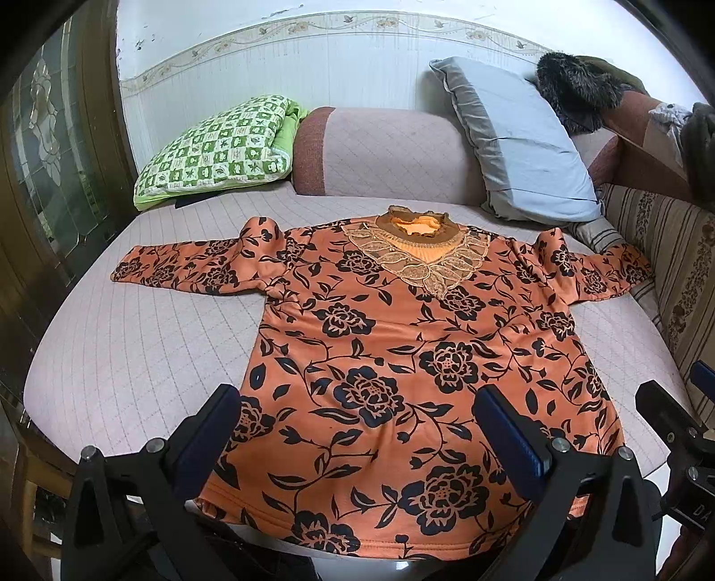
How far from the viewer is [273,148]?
1.947 ft

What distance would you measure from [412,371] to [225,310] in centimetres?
26.9

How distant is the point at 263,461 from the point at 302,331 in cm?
16.1

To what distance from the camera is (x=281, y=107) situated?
0.637 m

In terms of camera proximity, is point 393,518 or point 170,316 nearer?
point 393,518

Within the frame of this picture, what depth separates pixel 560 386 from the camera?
0.260 meters

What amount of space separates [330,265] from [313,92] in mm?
744

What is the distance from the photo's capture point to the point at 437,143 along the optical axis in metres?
0.595

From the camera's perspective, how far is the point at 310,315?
1.124 ft

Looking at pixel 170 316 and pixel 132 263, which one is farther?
pixel 132 263

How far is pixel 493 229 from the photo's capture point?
552 mm

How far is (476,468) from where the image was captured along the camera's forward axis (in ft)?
0.675

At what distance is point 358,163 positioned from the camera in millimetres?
632

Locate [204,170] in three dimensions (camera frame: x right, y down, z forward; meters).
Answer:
(-0.391, -0.344, 0.569)

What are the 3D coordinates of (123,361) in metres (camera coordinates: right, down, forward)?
(-0.339, 0.084, 0.286)

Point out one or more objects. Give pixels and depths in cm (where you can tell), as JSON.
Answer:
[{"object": "pink bolster", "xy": [380, 152], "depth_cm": 61.6}, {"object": "grey-blue pillow", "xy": [514, 139], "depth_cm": 48.3}, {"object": "wooden glass door", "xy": [49, 157]}, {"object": "green checked pillow", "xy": [219, 148], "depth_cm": 56.1}]

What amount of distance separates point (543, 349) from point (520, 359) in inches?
1.74

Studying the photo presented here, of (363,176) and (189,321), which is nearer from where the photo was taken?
(189,321)
